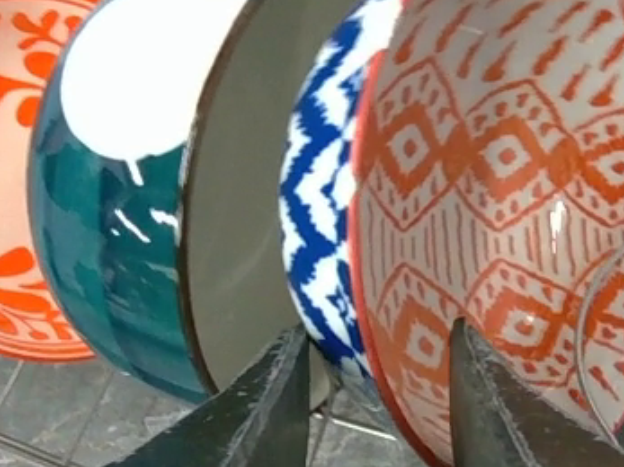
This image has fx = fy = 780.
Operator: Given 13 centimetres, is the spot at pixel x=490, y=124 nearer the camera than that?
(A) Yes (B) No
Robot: B
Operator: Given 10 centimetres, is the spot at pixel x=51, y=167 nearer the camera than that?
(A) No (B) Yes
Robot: A
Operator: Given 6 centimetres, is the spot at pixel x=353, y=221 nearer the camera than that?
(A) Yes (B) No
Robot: B
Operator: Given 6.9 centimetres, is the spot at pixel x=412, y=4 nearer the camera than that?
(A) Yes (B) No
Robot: B
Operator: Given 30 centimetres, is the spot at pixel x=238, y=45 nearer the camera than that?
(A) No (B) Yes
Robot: B
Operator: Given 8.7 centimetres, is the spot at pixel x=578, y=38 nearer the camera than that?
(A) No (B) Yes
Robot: A
